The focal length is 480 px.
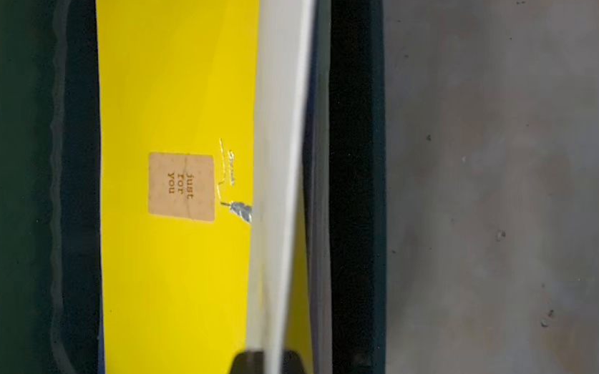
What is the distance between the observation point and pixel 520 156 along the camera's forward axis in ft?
0.972

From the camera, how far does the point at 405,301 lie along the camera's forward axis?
291 mm

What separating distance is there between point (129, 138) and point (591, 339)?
287 millimetres

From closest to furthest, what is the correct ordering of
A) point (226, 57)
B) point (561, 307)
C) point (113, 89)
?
point (226, 57) → point (113, 89) → point (561, 307)

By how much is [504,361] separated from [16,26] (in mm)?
308

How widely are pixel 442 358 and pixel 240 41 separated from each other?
210 mm

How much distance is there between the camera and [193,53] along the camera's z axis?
191 millimetres

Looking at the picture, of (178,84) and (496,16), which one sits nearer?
(178,84)

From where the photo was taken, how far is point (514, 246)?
0.990ft

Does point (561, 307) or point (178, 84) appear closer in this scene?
point (178, 84)

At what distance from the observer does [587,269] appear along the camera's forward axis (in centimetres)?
31.4

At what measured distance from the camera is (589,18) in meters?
0.296

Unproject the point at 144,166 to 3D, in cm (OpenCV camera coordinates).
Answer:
(-7.0, -0.9, 21.1)

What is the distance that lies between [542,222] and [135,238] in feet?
0.757

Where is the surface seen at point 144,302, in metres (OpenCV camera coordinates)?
(-0.071, 0.048, 0.223)

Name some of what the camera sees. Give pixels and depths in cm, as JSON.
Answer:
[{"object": "yellow envelope", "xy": [177, 56], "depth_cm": 19.5}]

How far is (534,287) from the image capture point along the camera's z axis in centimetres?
30.8

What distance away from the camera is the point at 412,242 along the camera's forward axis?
0.943 ft
